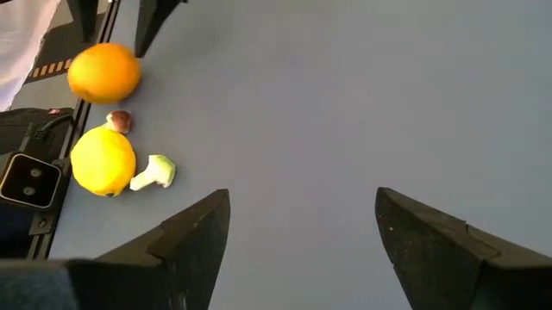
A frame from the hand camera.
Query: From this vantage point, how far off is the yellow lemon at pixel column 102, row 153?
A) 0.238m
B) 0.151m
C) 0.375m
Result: A
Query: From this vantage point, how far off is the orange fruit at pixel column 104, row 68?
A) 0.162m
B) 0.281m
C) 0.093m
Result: B
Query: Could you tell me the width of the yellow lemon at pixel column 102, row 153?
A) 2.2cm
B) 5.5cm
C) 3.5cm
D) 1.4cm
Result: B
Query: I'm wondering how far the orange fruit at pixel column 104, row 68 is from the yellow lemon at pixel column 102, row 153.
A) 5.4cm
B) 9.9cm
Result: B
